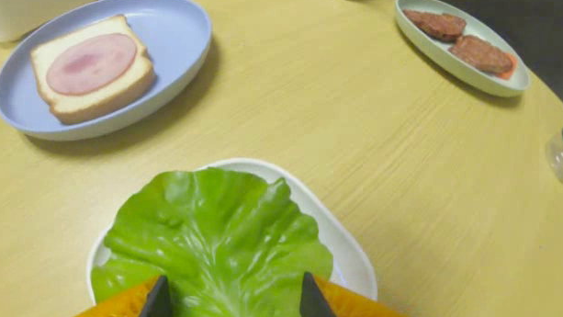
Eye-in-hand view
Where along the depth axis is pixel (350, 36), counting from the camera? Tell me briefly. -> About 11.8 in from the camera.
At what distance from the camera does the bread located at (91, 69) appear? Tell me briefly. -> The depth is 7.6 in.
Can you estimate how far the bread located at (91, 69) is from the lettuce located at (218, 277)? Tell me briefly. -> I get 7.9 in.
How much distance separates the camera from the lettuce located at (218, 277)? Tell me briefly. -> 5.2 in, roughly.
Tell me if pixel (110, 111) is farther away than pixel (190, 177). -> Yes
